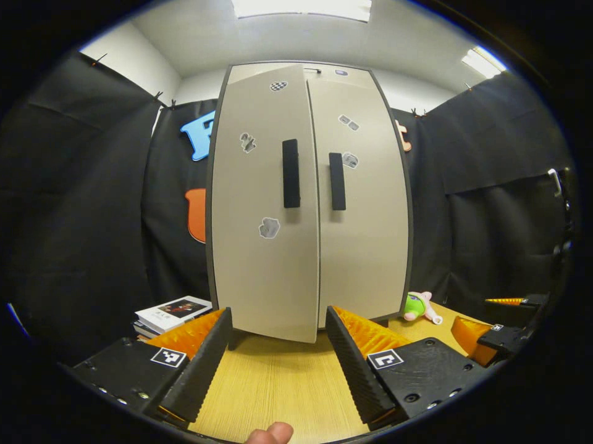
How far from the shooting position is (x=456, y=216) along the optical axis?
2.959 ft

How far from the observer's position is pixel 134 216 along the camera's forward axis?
71.9cm

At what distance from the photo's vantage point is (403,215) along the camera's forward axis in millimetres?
442

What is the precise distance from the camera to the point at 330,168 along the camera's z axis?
38.7cm

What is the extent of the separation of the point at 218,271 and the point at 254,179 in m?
0.246

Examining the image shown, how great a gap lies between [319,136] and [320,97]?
5.55 inches

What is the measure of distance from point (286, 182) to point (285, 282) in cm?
22.0

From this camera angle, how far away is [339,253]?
0.393m

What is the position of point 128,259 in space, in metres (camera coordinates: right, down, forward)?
(-0.775, 0.194, 0.652)

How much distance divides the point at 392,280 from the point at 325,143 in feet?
1.308

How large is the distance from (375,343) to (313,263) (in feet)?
0.879

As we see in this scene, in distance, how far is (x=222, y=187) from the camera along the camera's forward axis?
41.8 centimetres

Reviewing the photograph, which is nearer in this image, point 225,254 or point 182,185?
point 225,254

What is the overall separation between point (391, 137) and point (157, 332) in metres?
0.921

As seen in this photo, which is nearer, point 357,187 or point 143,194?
point 357,187

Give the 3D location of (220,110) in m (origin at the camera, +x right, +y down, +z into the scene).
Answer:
(-0.206, -0.353, 0.437)

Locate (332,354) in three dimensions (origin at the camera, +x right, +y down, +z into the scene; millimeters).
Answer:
(106, 422, 432)

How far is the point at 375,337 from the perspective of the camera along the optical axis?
9.5cm

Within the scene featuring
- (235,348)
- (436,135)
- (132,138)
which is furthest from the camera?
(436,135)

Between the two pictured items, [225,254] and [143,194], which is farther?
[143,194]

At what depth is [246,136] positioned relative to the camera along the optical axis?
0.406m

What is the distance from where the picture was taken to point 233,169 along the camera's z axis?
411 mm

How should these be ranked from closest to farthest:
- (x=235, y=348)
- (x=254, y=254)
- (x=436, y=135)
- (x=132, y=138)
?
(x=254, y=254) < (x=235, y=348) < (x=132, y=138) < (x=436, y=135)
